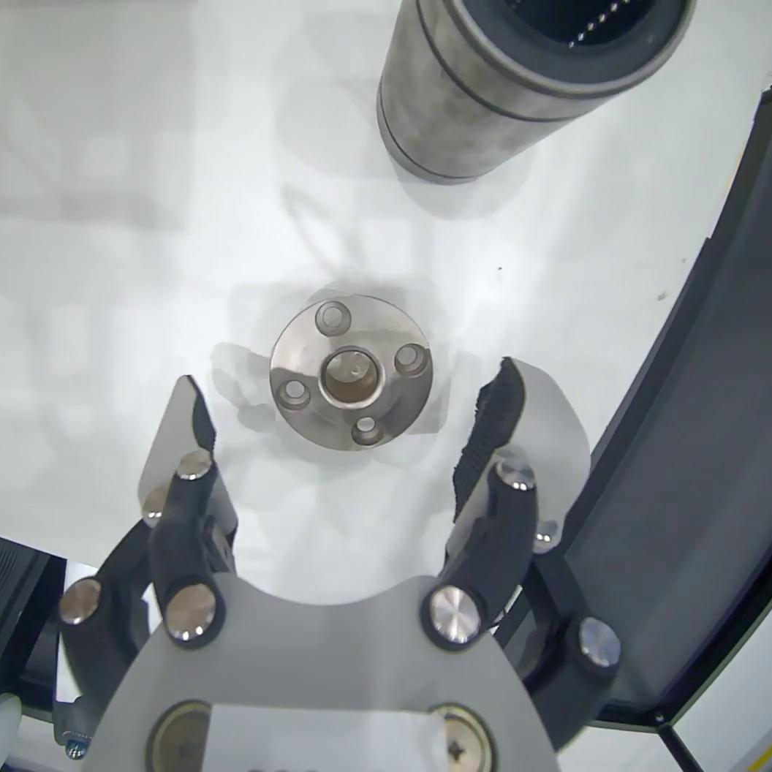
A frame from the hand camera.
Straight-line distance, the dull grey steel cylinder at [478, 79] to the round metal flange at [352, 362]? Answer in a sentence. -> The distance is about 74 mm.
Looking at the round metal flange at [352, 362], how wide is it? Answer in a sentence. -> It measures about 51 mm.
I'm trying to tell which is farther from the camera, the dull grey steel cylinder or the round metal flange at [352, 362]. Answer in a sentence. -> The round metal flange is further away.
